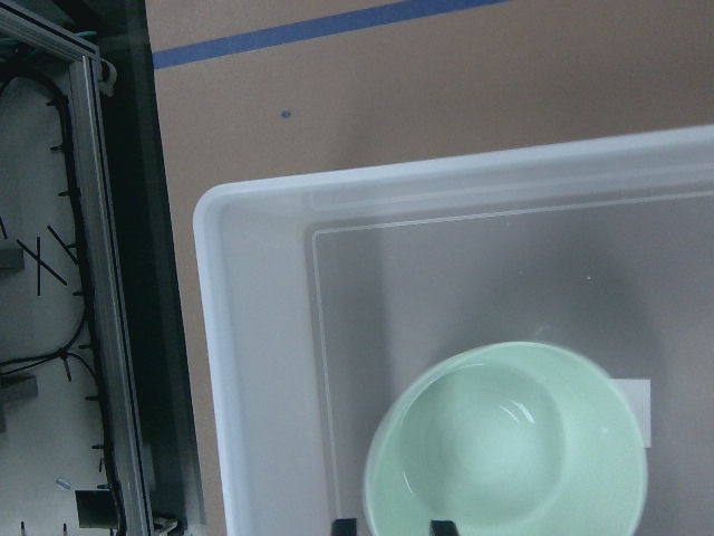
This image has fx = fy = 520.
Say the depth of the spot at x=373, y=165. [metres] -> Roughly 0.280 m.
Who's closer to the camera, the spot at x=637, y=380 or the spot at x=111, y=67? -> The spot at x=637, y=380.
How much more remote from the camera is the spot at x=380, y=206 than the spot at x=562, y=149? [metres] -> Roughly 0.108 m.
